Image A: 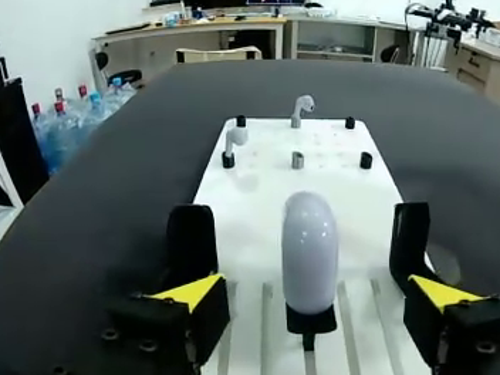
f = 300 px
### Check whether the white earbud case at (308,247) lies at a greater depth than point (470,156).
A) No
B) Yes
A)

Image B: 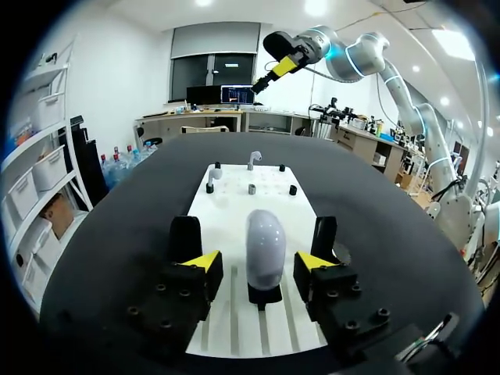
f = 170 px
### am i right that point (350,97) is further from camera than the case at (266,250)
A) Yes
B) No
A)

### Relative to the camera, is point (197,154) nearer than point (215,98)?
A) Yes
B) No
A)

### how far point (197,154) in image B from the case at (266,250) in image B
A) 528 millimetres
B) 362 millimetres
B)

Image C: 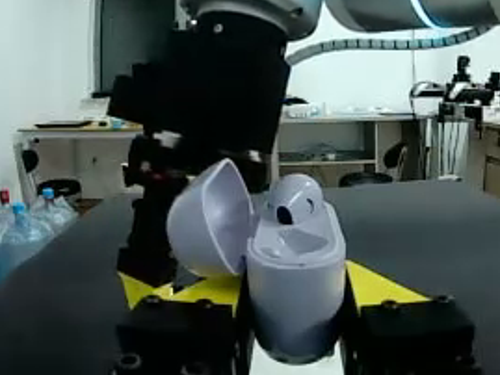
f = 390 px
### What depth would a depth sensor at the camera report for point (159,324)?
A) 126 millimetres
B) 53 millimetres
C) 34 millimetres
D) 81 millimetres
D)

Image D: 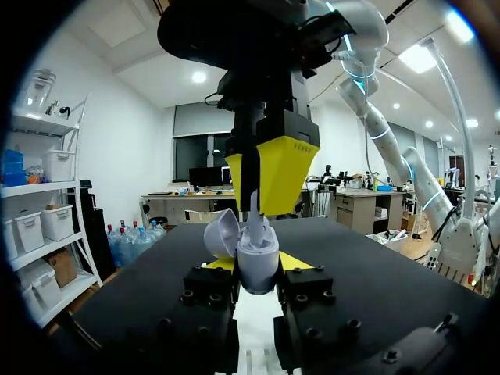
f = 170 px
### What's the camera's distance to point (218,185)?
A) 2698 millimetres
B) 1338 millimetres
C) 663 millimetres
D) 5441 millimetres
A)

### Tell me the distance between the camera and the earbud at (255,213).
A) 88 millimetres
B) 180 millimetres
A)

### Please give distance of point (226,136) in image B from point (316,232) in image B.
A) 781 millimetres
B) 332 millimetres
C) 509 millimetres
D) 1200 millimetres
C)

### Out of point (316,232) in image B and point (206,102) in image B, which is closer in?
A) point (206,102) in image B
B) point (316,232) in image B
B)

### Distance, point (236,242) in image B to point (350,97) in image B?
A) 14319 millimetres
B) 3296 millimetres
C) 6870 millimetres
B)

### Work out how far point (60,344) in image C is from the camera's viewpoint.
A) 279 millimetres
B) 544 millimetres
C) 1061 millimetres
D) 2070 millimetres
A)

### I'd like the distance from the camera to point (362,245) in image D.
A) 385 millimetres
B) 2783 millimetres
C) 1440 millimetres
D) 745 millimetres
A)

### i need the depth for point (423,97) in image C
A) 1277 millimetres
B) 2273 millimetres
B)

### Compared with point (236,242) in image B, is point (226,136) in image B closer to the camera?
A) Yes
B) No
B)

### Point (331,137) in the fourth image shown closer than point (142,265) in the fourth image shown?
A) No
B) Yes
A)

